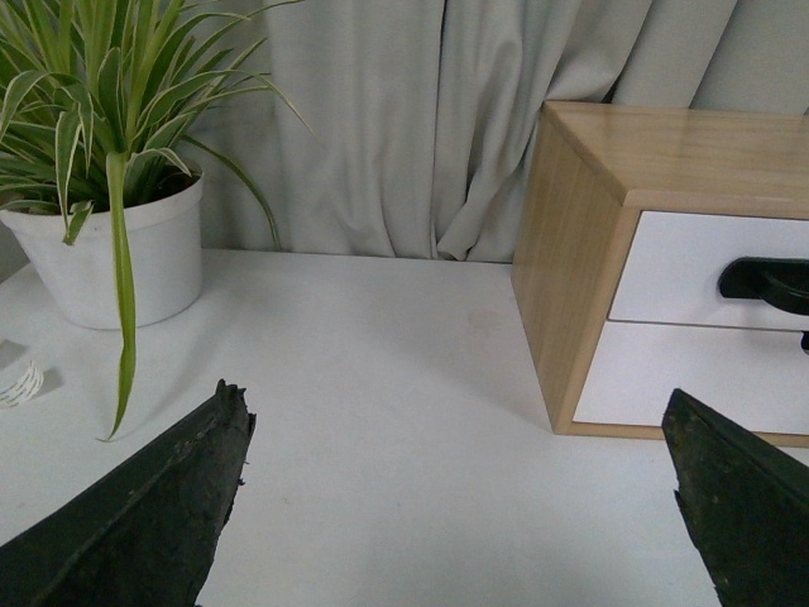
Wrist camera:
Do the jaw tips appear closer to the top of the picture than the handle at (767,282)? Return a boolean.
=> False.
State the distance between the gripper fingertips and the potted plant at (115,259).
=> The potted plant at (115,259) is 0.357 m away.
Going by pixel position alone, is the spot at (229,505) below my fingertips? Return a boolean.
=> True.
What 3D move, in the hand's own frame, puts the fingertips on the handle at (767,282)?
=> In the end effector's own frame, reaching the handle at (767,282) takes a move of 0.219 m right, 0.075 m down and 0.203 m forward.
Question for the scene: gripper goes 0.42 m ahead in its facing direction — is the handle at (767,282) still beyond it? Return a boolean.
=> false
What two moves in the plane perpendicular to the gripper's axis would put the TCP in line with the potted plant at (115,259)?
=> The gripper should go 0.225 m left and 0.087 m down.
